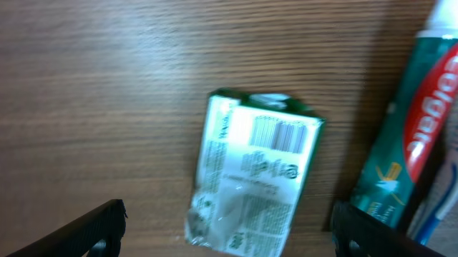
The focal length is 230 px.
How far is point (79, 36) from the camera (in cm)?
13.3
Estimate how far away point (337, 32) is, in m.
0.12
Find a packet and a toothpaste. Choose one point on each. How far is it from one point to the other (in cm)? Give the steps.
Packet: at (254, 171), depth ≈ 11.7 cm
Toothpaste: at (415, 135), depth ≈ 11.1 cm
Offset across the image ≈ 7.9 cm
Depth offset = 11.7 - 11.1 = 0.6 cm
Distance = √(offset across the image² + depth offset²) = √(7.9² + 0.6²) = 7.9 cm
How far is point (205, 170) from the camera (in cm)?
12.0
